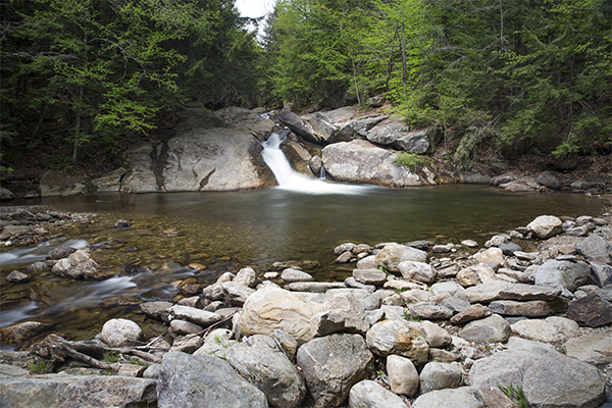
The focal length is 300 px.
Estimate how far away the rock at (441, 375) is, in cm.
215.4
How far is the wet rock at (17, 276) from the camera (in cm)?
473.8
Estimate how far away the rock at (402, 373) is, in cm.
214.8
